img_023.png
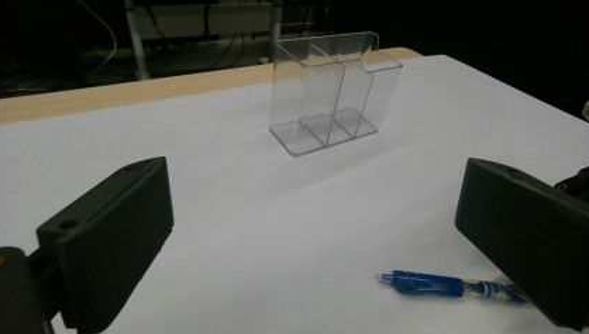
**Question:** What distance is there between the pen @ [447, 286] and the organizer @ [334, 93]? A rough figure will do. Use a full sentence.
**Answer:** A string stretched from the pen @ [447, 286] to the organizer @ [334, 93] would measure 19 centimeters.

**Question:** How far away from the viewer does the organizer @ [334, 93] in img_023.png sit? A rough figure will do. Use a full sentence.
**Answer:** Measured from the camera, the organizer @ [334, 93] in img_023.png is 29 centimeters away.

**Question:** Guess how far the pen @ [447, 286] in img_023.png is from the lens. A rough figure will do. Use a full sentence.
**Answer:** In camera coordinates, the pen @ [447, 286] in img_023.png has a depth of 22 centimeters.

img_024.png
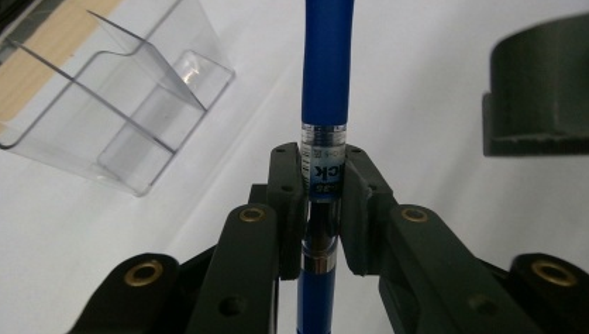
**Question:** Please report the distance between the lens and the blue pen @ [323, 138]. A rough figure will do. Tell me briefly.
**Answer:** The blue pen @ [323, 138] sits 9 centimeters from the camera.

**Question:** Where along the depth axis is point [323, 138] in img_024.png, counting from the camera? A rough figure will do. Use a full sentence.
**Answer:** Measured from the camera, point [323, 138] in img_024.png is 9 centimeters away.

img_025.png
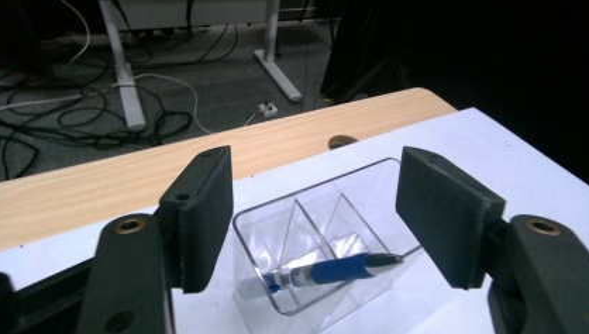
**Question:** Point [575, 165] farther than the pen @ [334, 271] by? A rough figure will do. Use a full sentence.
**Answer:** The difference in camera distance, point [575, 165] minus the pen @ [334, 271], is 61 centimeters.

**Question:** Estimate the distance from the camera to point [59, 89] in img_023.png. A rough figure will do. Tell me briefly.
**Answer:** Point [59, 89] in img_023.png sits 149 centimeters from the camera.

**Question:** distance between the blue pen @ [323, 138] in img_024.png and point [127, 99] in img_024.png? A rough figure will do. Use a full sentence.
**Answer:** Measured in 3D, the distance from the blue pen @ [323, 138] in img_024.png to point [127, 99] in img_024.png is 14 centimeters.

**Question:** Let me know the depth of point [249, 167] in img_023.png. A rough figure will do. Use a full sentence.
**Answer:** Relative to the camera, point [249, 167] in img_023.png sits at a depth of 31 centimeters.

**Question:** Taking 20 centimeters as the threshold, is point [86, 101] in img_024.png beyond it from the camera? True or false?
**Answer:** false

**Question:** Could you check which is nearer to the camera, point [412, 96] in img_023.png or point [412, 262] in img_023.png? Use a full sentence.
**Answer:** Checking point [412, 96] in img_023.png against point [412, 262] in img_023.png, the one with less depth is point [412, 262] in img_023.png.

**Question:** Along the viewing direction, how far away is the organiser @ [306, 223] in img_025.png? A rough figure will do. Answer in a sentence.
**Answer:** The distance between the camera and the organiser @ [306, 223] in img_025.png comes out to 20 centimeters.

